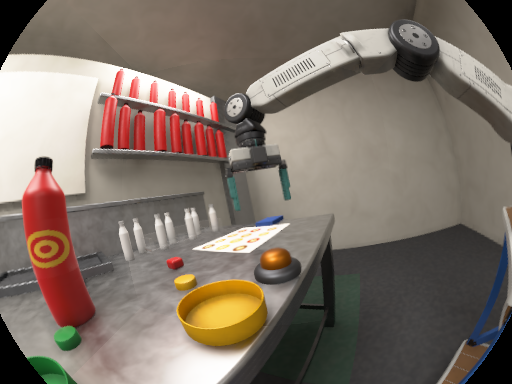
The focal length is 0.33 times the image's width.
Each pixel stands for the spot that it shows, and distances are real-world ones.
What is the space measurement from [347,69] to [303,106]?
2506mm

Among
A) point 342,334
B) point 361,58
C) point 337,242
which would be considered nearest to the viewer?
point 361,58

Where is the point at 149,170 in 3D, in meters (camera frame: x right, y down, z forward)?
(-0.958, -0.193, 1.324)

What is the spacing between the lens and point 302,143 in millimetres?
2491

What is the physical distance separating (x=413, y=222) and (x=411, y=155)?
95.4 cm

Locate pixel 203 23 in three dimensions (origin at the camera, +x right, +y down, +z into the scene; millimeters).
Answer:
(-574, -1842, 1151)

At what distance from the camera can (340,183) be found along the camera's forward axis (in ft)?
7.39

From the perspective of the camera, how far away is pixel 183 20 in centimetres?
102.4

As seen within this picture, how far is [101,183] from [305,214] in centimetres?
257.4

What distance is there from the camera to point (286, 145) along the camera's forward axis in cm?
262.6

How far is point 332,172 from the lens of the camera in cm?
230.1

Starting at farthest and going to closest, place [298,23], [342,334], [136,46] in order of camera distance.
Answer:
[298,23], [136,46], [342,334]

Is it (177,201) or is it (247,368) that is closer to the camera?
(247,368)

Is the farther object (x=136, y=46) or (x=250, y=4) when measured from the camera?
(x=136, y=46)

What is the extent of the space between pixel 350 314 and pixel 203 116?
98.17 inches

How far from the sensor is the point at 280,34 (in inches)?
59.39

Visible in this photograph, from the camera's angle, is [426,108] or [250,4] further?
[426,108]

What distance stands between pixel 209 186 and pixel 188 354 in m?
1.89

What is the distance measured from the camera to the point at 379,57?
0.18m

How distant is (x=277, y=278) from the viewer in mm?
326

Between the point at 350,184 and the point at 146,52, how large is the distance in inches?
127.37

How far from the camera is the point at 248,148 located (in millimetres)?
363

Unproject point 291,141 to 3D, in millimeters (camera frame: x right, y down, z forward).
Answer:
(560, -797, 2577)
